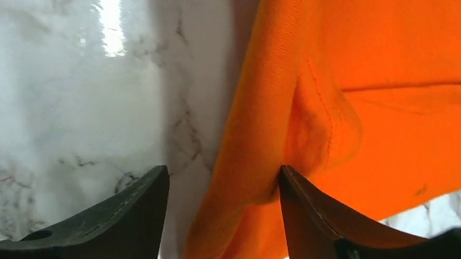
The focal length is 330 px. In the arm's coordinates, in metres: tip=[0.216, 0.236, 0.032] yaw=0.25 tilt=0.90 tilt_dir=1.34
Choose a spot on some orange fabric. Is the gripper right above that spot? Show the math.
Orange fabric: at (369, 89)
Where the gripper would land: (222, 173)
Error right in the image ≈ 0.110 m
Error up in the image ≈ 0.039 m
Image right, in the arm's axes = (cos(yaw), sin(yaw)) = (cos(0.25), sin(0.25)) = (0.969, 0.247)
Image up, in the arm's axes = (-sin(yaw), cos(yaw)) = (-0.247, 0.969)
Move = error right × image right + error up × image up = 0.110 × (0.969, 0.247) + 0.039 × (-0.247, 0.969) = (0.097, 0.065) m
Goal = tip + move = (0.216, 0.236) + (0.097, 0.065) = (0.313, 0.301) m
Distance to move = √(0.097² + 0.065²) = 0.117 m
Lined up (within 0.02 m)? 0.117 ≥ 0.02, so no
